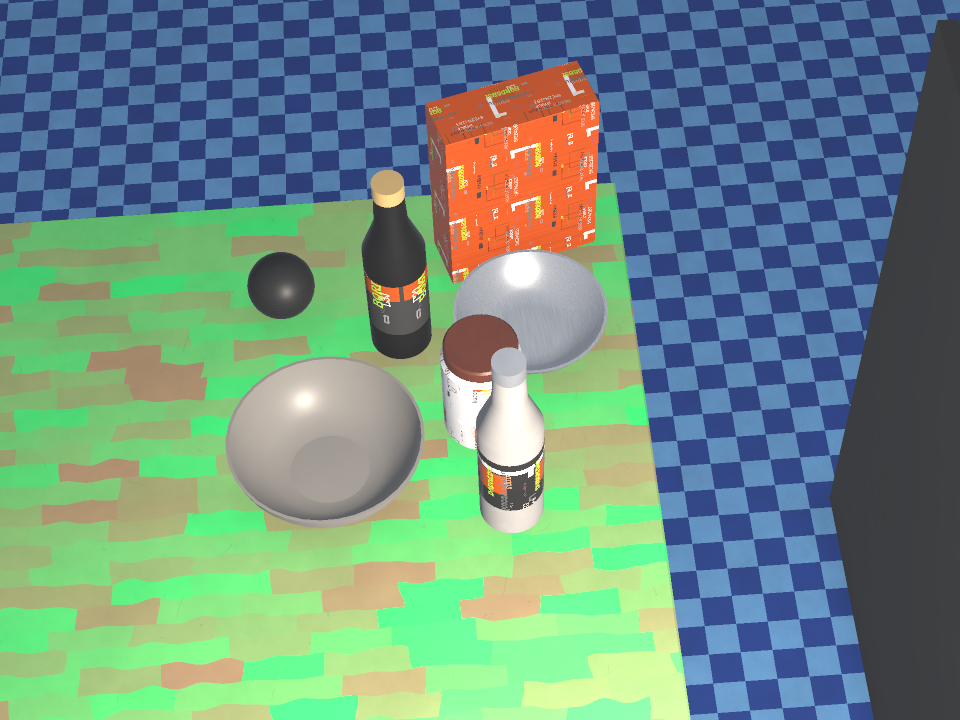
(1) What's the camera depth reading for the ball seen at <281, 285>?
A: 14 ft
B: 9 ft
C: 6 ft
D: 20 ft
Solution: C: 6 ft
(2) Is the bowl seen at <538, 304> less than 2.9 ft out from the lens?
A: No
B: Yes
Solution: A: No
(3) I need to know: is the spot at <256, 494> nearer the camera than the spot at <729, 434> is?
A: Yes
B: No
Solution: A: Yes
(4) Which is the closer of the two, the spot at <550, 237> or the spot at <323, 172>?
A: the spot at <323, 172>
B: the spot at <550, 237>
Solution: B: the spot at <550, 237>
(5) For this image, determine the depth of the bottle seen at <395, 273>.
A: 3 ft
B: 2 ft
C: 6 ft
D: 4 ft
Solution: C: 6 ft
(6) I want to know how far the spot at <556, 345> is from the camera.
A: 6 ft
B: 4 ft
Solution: A: 6 ft
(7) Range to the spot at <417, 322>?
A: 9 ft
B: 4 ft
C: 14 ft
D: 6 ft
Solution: D: 6 ft
